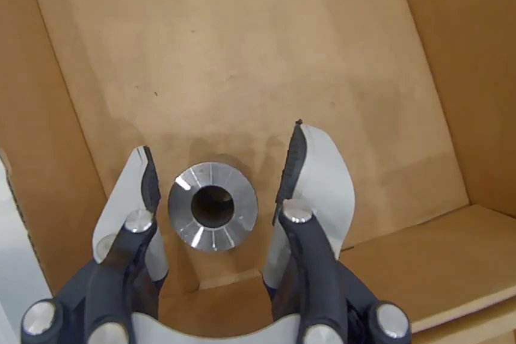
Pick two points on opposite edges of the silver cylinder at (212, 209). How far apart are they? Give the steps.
Physical size ≈ 3.5 cm
Endpoints: (212, 162), (212, 251)
Apparent size = 251 − 162 = 89 px
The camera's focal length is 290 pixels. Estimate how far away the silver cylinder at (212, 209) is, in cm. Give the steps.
Depth = focal length × physical size / apparent size = 290 × 3.5 / 89 = 11.4 cm
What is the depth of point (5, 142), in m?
0.113
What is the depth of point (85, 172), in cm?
15.9
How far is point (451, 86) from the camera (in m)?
0.146
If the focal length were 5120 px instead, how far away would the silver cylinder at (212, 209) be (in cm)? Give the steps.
Depth = focal length × physical size / apparent size = 5120 × 3.5 / 89 = 201.3 cm
